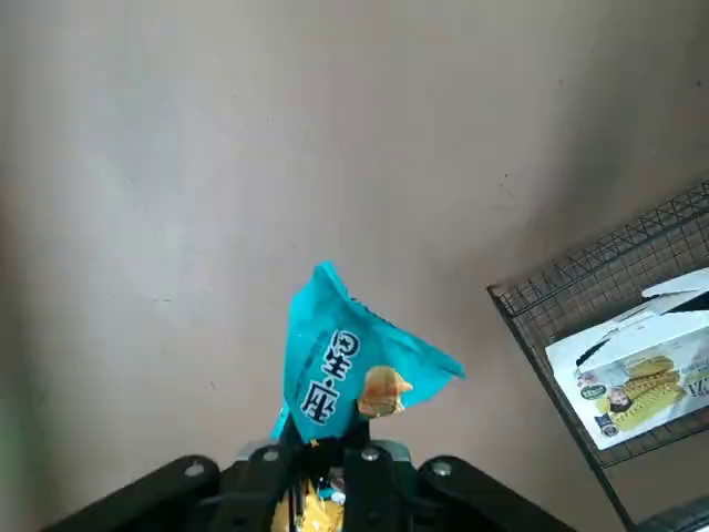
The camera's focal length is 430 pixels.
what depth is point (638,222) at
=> Looks like 0.363 m.
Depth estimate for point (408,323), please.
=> I'd estimate 0.415 m.
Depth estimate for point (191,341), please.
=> Around 0.449 m.
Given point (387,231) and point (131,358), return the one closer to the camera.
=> Point (387,231) is the nearer one.
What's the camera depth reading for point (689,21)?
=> About 0.318 m.
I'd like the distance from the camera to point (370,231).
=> I'd say 0.392 m.
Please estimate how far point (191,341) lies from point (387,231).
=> Looks like 0.237 m.
